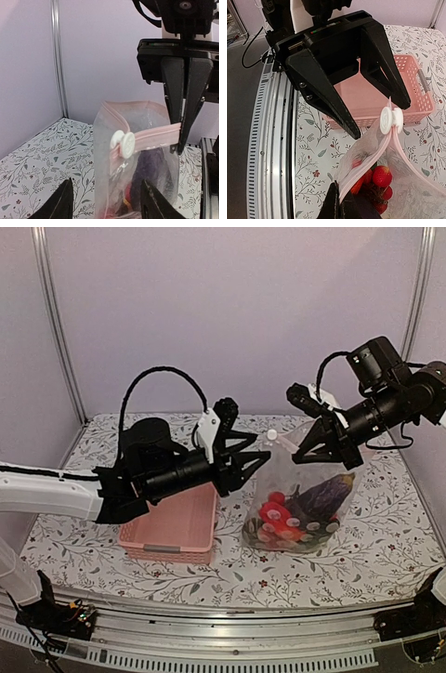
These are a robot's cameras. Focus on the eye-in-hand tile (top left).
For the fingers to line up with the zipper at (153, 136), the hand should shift 31 mm to the right.
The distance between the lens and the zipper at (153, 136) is 101 mm.
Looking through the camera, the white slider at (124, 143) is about 88 mm away.
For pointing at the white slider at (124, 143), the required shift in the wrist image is up.
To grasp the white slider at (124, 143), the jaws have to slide right.
